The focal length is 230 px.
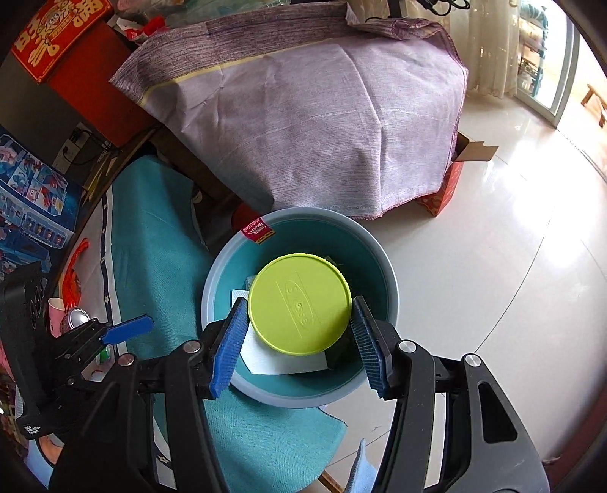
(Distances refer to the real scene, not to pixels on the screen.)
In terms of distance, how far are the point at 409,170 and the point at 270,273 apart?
319mm

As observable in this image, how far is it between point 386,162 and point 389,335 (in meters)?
0.268

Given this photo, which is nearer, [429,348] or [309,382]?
[309,382]

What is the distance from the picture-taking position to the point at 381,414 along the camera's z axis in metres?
0.485

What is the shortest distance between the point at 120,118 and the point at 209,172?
32.2 cm

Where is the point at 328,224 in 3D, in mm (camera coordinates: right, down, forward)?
(34, -24, 280)

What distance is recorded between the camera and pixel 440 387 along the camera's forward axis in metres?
0.060

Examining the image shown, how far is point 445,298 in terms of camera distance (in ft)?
1.814

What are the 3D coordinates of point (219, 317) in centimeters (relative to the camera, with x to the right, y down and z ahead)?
(-10.8, 9.8, 28.8)

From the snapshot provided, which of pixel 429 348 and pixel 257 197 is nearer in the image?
pixel 257 197

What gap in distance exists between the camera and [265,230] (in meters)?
0.307

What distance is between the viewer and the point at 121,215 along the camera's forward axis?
1.177 feet

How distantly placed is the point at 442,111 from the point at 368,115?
0.161 meters

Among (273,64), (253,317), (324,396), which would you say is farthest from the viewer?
(273,64)

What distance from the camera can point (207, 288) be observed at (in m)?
0.282

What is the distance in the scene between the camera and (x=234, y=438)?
0.170 m

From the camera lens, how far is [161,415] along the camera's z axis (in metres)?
0.183

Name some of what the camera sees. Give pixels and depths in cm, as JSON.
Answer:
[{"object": "matt lime plastic lid", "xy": [300, 303], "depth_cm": 11.6}]
